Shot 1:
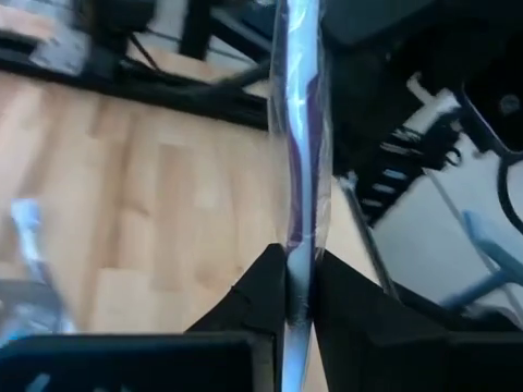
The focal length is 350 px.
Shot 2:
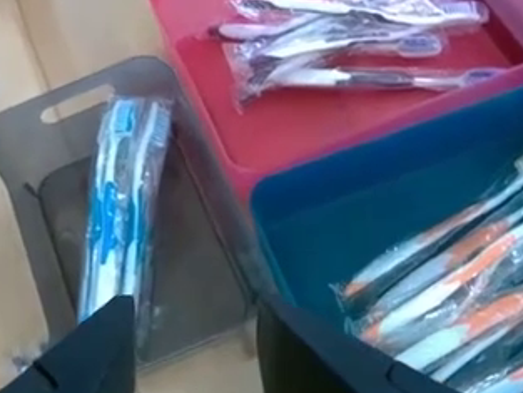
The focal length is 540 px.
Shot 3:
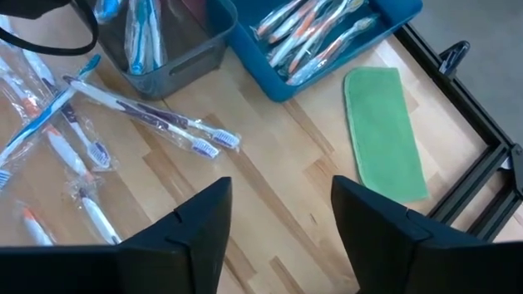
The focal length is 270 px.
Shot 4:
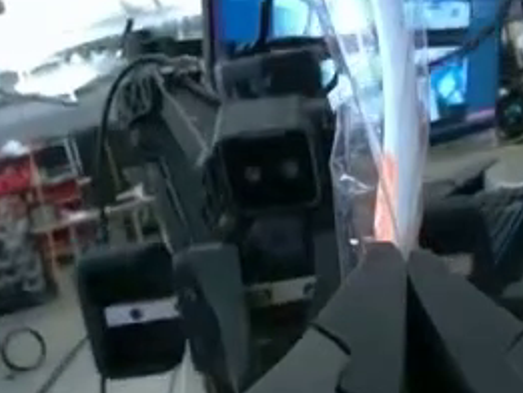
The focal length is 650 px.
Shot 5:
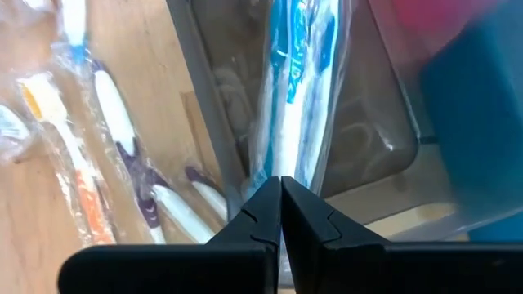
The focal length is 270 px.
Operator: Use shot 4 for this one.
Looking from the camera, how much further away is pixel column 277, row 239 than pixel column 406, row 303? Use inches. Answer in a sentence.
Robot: With pixel column 406, row 303 set to zero depth, pixel column 277, row 239 sits at 8.6 inches.
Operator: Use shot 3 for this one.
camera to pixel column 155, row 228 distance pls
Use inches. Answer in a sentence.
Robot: The distance between the camera and pixel column 155, row 228 comes out to 2.6 inches.
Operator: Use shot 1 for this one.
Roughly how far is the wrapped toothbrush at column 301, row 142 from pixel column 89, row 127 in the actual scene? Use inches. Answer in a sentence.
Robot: The wrapped toothbrush at column 301, row 142 and pixel column 89, row 127 sit about 16.7 inches from each other.
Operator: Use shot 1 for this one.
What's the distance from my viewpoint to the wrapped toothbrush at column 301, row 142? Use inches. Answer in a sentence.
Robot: Seen from the camera, the wrapped toothbrush at column 301, row 142 lies at a depth of 3.4 inches.
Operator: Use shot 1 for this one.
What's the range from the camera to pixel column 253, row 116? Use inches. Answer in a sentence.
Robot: Looking through the camera, pixel column 253, row 116 is about 22.3 inches away.
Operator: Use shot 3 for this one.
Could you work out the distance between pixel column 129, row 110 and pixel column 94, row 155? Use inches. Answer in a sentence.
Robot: From pixel column 129, row 110 to pixel column 94, row 155 it is 2.4 inches.
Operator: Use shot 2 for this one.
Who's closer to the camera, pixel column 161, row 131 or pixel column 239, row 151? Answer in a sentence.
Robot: Depth-wise, of pixel column 161, row 131 and pixel column 239, row 151, the nearer is pixel column 161, row 131.
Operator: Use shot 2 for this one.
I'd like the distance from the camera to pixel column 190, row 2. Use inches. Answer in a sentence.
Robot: Pixel column 190, row 2 has a depth from the camera of 17.5 inches.
